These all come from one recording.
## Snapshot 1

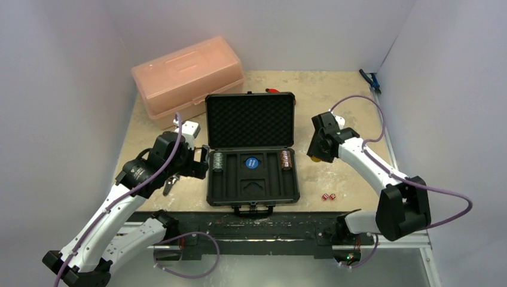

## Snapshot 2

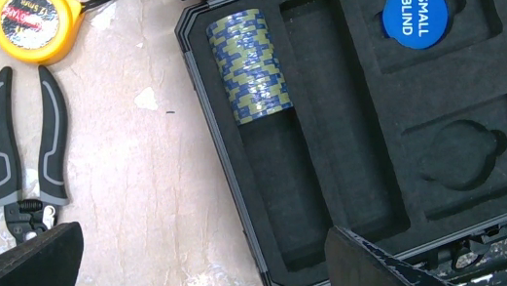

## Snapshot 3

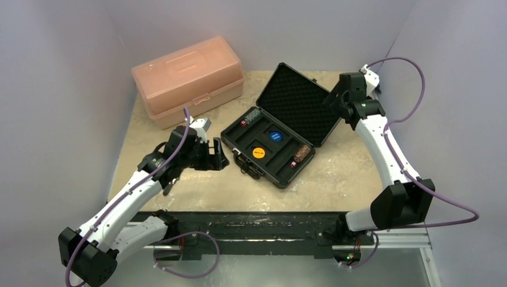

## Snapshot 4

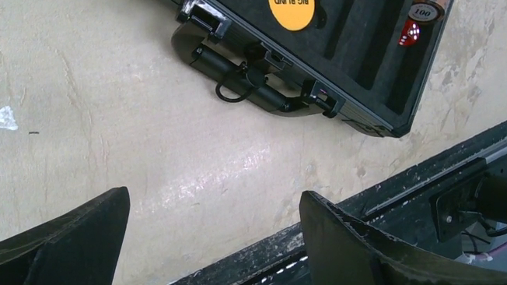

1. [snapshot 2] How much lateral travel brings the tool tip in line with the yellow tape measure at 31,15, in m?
left by 0.130
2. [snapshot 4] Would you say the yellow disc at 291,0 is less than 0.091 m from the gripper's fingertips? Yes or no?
no
